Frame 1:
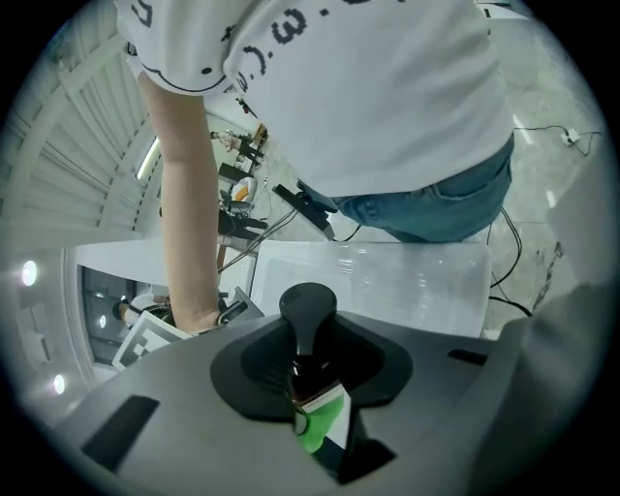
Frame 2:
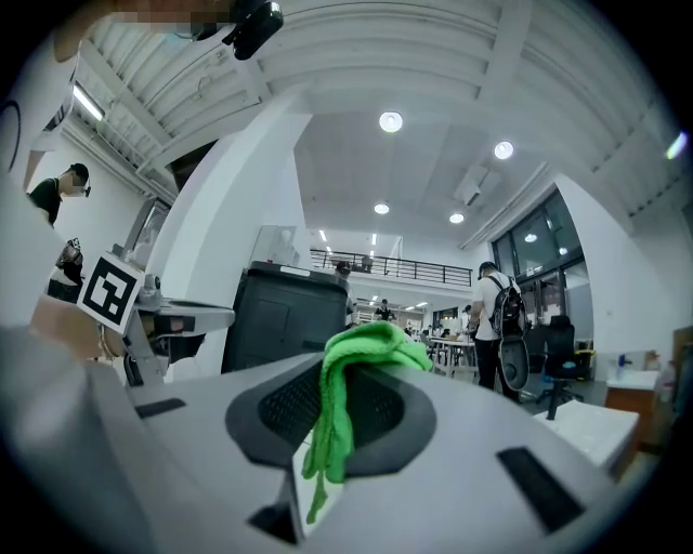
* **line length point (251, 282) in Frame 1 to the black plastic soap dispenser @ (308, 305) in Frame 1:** 72 cm
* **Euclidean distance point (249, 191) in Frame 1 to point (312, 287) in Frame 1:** 364 cm
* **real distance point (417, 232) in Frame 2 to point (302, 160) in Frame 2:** 473 cm
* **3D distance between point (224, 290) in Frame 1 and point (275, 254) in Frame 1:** 85 cm
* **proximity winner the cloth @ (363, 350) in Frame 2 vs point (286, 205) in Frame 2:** The cloth @ (363, 350) in Frame 2
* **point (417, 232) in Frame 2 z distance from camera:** 585 cm
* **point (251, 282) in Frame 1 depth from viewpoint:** 73 cm
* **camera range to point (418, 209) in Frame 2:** 494 cm
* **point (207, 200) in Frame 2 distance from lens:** 51 cm
